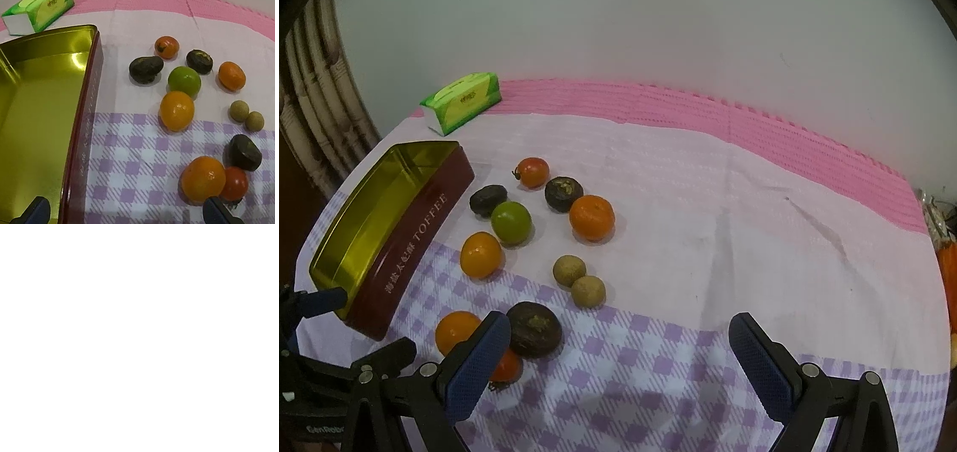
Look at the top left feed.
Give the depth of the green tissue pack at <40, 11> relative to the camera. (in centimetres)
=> 27.4 centimetres
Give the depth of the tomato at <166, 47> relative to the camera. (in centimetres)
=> 23.0 centimetres
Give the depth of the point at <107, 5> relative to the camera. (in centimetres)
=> 34.9 centimetres
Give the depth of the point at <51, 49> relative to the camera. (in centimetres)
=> 24.2 centimetres
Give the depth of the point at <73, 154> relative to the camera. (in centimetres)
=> 12.5 centimetres
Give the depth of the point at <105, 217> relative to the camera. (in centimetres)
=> 14.1 centimetres
